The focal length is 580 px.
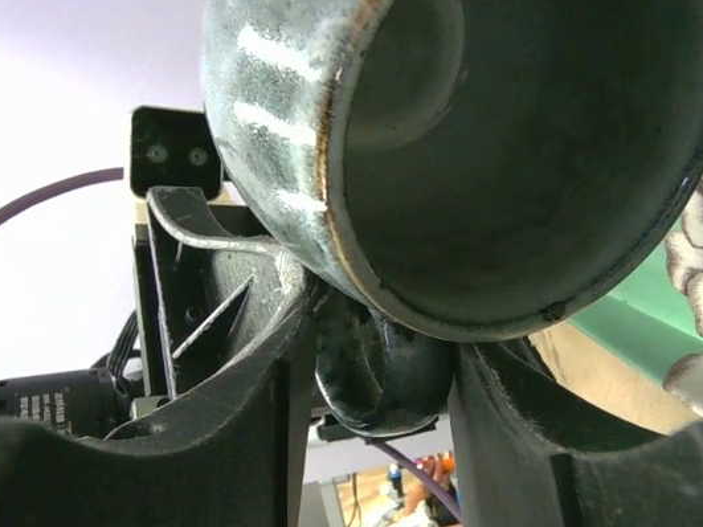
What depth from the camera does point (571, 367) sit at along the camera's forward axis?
32.6cm

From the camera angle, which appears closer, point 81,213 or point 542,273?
point 542,273

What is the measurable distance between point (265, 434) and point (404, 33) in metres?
0.08

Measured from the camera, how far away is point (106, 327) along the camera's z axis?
74.5 centimetres

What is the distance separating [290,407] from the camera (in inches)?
4.13

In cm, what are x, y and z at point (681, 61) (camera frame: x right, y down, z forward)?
(6.0, -3.7, 10.1)

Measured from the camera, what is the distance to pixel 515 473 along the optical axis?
0.07 m

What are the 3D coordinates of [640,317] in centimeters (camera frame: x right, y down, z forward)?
(10.9, 2.0, 21.1)

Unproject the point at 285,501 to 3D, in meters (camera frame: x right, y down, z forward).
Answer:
(-0.011, 0.042, 0.101)

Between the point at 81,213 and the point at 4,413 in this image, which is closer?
the point at 4,413

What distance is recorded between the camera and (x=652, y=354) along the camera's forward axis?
189mm

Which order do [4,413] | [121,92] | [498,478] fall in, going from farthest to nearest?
[121,92] > [4,413] > [498,478]

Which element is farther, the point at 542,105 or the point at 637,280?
the point at 637,280

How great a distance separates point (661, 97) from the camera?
10.6cm

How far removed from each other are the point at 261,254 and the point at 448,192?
0.226ft

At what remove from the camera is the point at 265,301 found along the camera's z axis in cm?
17.4

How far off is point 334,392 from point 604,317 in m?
0.14

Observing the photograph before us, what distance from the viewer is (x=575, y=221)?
0.12 m

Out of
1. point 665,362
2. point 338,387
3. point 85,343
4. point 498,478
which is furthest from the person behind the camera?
point 85,343

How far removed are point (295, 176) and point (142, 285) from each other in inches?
6.35

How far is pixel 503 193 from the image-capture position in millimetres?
125

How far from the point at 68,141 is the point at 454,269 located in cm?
65.1

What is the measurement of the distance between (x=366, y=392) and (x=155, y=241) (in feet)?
0.42
